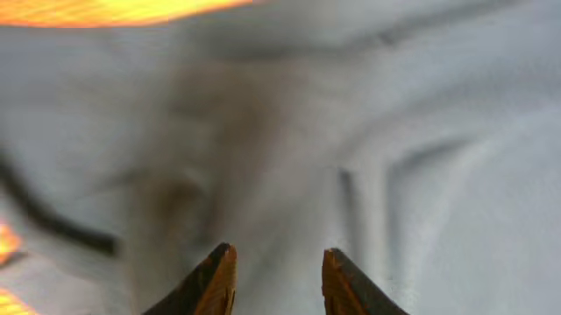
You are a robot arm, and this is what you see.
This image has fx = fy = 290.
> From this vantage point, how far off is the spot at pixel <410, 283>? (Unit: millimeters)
Approx. 212 millimeters
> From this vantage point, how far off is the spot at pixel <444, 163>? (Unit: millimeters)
Approx. 190 millimeters
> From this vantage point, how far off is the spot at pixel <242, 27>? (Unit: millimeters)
Approx. 168 millimeters
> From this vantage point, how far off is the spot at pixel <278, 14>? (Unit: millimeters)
Approx. 167 millimeters
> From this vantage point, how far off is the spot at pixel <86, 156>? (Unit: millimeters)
Approx. 184 millimeters
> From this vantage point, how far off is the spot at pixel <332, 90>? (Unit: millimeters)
Approx. 178 millimeters
